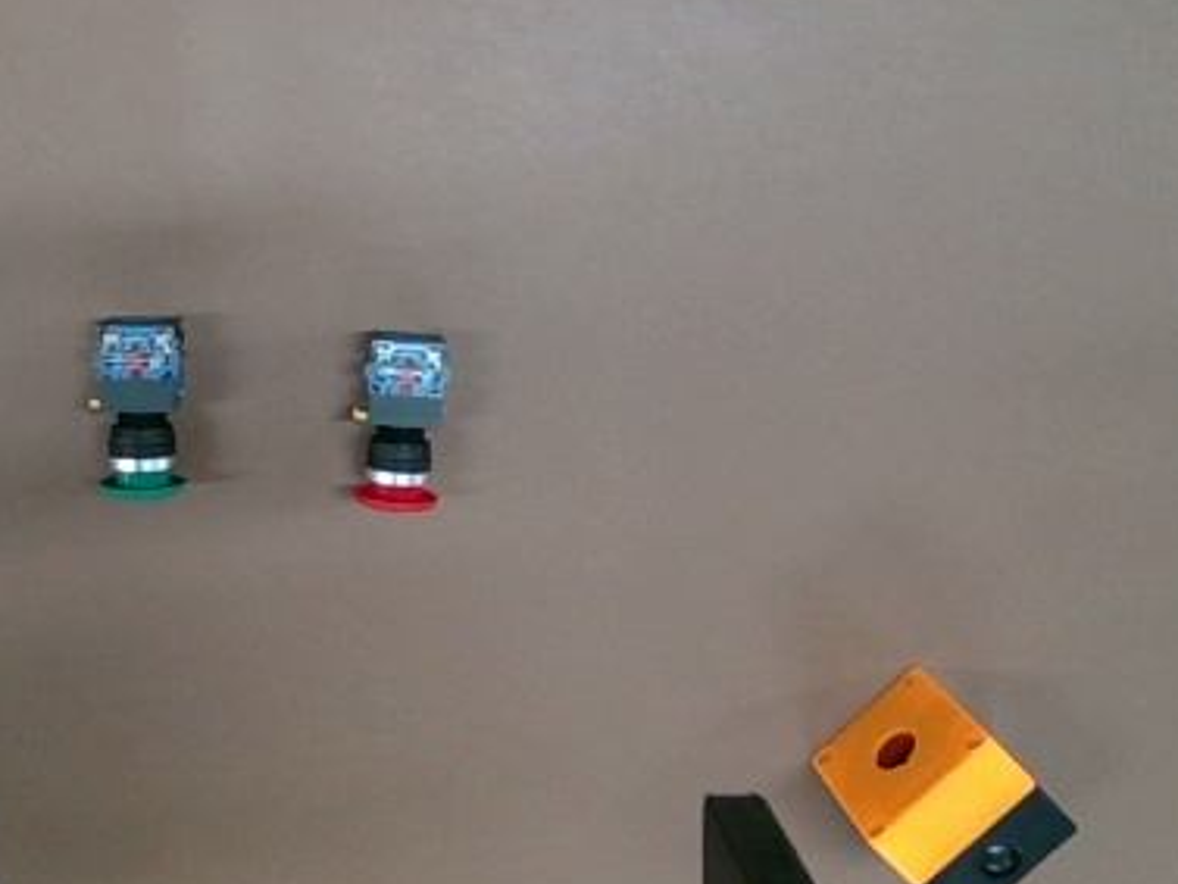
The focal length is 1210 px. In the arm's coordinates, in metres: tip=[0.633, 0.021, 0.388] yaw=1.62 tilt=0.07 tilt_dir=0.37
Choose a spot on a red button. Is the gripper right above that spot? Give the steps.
Red button: pixel (401, 417)
Going straight down, the gripper lands at: (375, 360)
Offset right in the image ≈ 0.011 m
Offset up in the image ≈ -0.025 m
Image right, in the arm's axes = (cos(yaw), sin(yaw)) = (cos(1.62), sin(1.62)) = (-0.049, 0.999)
Image up, in the arm's axes = (-sin(yaw), cos(yaw)) = (-0.999, -0.049)
Move = offset right × image right + offset up × image up = 0.011 × (-0.049, 0.999) + (-0.025) × (-0.999, -0.049) = (0.024, 0.012) m
Goal = tip + move = (0.633, 0.021) + (0.024, 0.012) = (0.657, 0.033) m
Distance to move = √(0.024² + 0.012²) = 0.027 m
Lined up (within 0.02 m)? 0.027 ≥ 0.02, so no
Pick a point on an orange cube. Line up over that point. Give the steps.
Orange cube: pixel (935, 785)
Going straight down, the gripper lands at: (375, 360)
Offset right in the image ≈ 0.241 m
Offset up in the image ≈ -0.187 m
Image right, in the arm's axes = (cos(yaw), sin(yaw)) = (cos(1.62), sin(1.62)) = (-0.049, 0.999)
Image up, in the arm's axes = (-sin(yaw), cos(yaw)) = (-0.999, -0.049)
Move = offset right × image right + offset up × image up = 0.241 × (-0.049, 0.999) + (-0.187) × (-0.999, -0.049) = (0.175, 0.250) m
Goal = tip + move = (0.633, 0.021) + (0.175, 0.250) = (0.808, 0.271) m
Distance to move = √(0.175² + 0.250²) = 0.305 m
Lined up before the move (within 0.02 m)? 0.305 ≥ 0.02, so no
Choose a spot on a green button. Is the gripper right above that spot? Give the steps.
Green button: pixel (142, 410)
Going straight down, the gripper lands at: (375, 360)
Offset right in the image ≈ -0.101 m
Offset up in the image ≈ -0.019 m
Image right, in the arm's axes = (cos(yaw), sin(yaw)) = (cos(1.62), sin(1.62)) = (-0.049, 0.999)
Image up, in the arm's axes = (-sin(yaw), cos(yaw)) = (-0.999, -0.049)
Move = offset right × image right + offset up × image up = -0.101 × (-0.049, 0.999) + (-0.019) × (-0.999, -0.049) = (0.024, -0.100) m
Goal = tip + move = (0.633, 0.021) + (0.024, -0.100) = (0.657, -0.079) m
Distance to move = √(0.024² + (-0.100)²) = 0.103 m
Lined up (within 0.02 m)? 0.103 ≥ 0.02, so no
